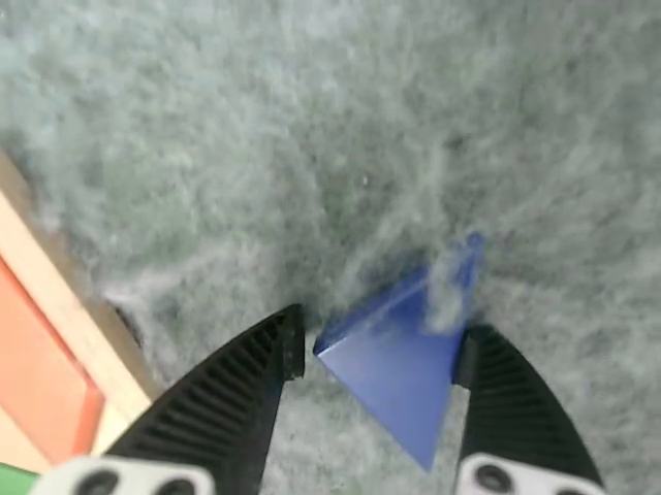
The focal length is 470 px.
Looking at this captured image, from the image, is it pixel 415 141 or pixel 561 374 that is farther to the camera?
pixel 561 374

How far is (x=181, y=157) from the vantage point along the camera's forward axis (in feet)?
0.354

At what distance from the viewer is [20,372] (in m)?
0.125

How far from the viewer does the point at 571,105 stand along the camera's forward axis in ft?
0.323

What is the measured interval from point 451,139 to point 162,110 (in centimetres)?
6.4

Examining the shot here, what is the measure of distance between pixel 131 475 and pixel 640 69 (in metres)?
0.119

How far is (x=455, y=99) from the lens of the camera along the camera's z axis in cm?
9.9

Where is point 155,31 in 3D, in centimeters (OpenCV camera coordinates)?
(-3.6, -4.4, 9.8)

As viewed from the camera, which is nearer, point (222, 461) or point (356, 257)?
point (222, 461)

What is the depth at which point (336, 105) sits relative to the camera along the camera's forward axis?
0.101m

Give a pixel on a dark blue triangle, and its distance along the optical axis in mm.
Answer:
(398, 361), 118 mm

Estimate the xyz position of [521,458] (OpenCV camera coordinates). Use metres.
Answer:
(0.033, 0.036, 0.079)

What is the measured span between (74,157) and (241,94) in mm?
43

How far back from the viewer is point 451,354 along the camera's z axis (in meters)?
0.119

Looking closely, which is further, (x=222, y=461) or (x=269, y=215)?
(x=269, y=215)

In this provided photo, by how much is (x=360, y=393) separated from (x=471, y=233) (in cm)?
4.9

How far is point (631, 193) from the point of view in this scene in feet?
0.343

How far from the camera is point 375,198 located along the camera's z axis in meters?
0.108
